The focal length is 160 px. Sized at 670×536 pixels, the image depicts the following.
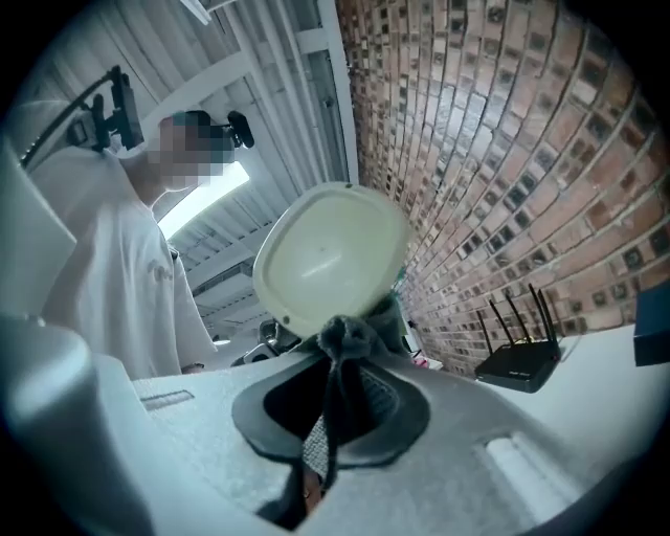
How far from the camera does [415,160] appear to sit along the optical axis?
632 mm

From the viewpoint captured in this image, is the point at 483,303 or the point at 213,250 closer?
the point at 483,303

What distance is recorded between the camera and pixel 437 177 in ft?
1.840

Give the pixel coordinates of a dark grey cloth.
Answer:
(344,340)

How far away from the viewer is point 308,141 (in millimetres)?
1121

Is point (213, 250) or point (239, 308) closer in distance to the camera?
point (213, 250)

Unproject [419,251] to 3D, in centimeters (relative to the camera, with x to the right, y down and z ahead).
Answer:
(55.3, -11.6, 99.0)

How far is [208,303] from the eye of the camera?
2.782 m

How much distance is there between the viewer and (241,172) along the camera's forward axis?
963 millimetres

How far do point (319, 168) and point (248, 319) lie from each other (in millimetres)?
4529

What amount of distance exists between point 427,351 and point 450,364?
44.0cm

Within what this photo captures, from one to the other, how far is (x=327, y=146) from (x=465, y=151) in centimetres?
166.7

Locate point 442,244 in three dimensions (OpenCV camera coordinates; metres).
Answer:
(0.548, -0.128, 0.730)

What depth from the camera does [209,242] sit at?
199.1 cm

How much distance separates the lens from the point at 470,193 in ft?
1.444

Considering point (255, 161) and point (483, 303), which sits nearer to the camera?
point (483, 303)

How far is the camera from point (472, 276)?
0.592 meters

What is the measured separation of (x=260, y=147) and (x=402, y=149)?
4.658 ft
